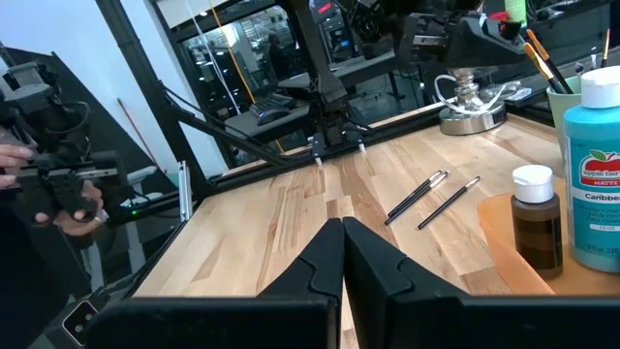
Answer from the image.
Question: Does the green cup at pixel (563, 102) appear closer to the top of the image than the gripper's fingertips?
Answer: Yep.

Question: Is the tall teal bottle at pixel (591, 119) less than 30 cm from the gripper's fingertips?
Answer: Yep.

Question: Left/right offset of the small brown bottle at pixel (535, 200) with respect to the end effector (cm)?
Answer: 16.2 cm to the right.

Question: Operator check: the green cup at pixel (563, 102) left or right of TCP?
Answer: Right.

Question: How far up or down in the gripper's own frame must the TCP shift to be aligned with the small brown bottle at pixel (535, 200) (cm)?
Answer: 5.0 cm down.

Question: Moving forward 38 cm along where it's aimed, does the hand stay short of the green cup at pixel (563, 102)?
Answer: Nope.

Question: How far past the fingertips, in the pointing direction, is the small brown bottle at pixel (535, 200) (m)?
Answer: 0.128 m.

